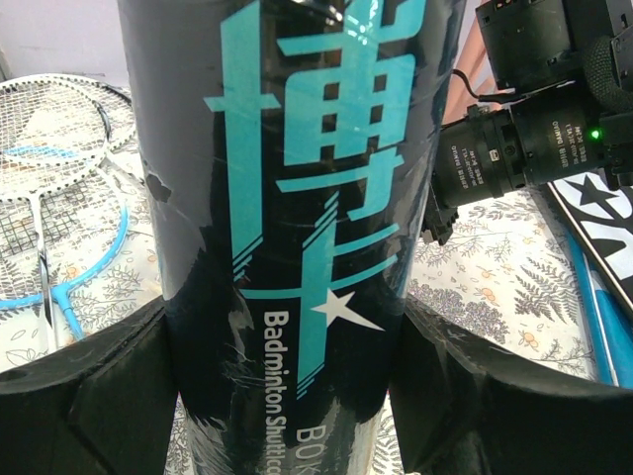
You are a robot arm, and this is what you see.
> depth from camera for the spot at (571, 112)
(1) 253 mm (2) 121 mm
(1)
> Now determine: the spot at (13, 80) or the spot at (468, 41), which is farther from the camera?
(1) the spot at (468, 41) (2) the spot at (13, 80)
(2)
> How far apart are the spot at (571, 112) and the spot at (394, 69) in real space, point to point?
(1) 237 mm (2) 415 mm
(1)
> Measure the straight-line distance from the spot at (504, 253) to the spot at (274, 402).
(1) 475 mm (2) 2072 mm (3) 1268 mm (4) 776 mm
(1)
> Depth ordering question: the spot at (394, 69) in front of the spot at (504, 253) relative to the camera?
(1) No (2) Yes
(2)
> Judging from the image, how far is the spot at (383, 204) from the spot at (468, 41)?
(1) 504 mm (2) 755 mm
(1)
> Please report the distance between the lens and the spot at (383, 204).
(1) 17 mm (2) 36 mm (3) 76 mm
(3)
